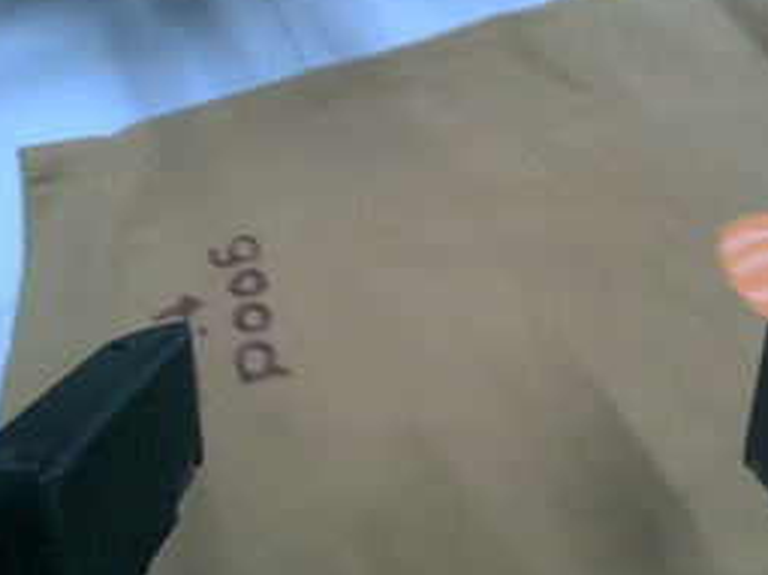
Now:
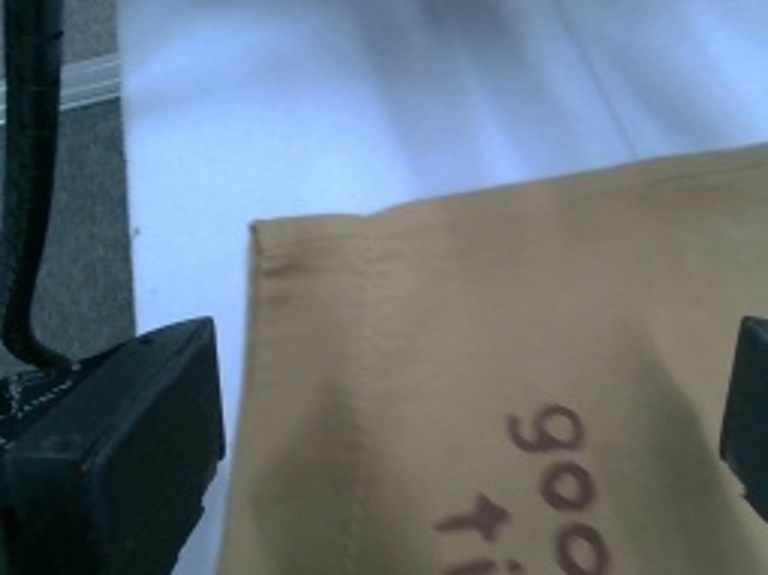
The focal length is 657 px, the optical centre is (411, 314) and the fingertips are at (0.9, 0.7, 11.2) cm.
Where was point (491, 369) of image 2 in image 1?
[196, 220]
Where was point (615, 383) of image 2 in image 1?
[282, 216]
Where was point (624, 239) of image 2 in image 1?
[289, 125]
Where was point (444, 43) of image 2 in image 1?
[164, 17]
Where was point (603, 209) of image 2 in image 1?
[274, 107]
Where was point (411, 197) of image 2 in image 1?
[139, 118]
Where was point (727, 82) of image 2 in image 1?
[370, 14]
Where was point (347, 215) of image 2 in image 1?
[92, 136]
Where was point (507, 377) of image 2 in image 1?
[207, 224]
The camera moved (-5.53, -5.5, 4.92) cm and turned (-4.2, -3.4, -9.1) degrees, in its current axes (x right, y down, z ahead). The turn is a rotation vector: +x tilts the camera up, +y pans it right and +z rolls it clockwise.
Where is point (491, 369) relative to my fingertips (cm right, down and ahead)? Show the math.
Same point in image 1: (196, 220)
Lens distortion: small
Without the rotation = (196, 220) rotated by (4.2, 3.4, 9.1) degrees = (257, 143)
Disparity in x = 257 − 491 = -234 px
Pixels from centre = 257 − 411 = -154 px
Depth = (focal length × move right − pixels from centre × move ahead) / disparity = (657 × (-5.53) − (-154) × 4.92) / (-234) = (-3633.21 − (-757.68)) / (-234) = -2875.53 / (-234) = 12.3 cm
Right of the camera = (x − centre x) × depth / focal length = (491 − 411) × 12.3 / 657 = 1.5 cm
Down from the camera = (y − centre y) × depth / focal length = (369 − 314) × 12.3 / 657 = 1.0 cm
From the fingertips = (right, down, depth) − fingertips = (1.5, 1.0, 12.3) − (0.9, 0.7, 11.2) = (0.6, 0.3, 1.1) cm
Between the fingers? maybe
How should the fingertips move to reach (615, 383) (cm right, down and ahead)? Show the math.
Same point in image 1: (282, 216)
Lens distortion: small
Without the rotation = (282, 216) rotated by (4.2, 3.4, 9.1) degrees = (341, 151)
Disparity in x = 341 − 615 = -274 px
Pixels from centre = 341 − 411 = -70 px
Depth = (focal length × move right − pixels from centre × move ahead) / disparity = (657 × (-5.53) − (-70) × 4.92) / (-274) = (-3633.21 − (-344.4)) / (-274) = -3288.81 / (-274) = 12.0 cm
Right of the camera = (x − centre x) × depth / focal length = (615 − 411) × 12.0 / 657 = 3.7 cm
Down from the camera = (y − centre y) × depth / focal length = (383 − 314) × 12.0 / 657 = 1.3 cm
From the fingertips = (right, down, depth) − fingertips = (3.7, 1.3, 12.0) − (0.9, 0.7, 11.2) = (2.8, 0.6, 0.8) cm
Between the fingers? maybe
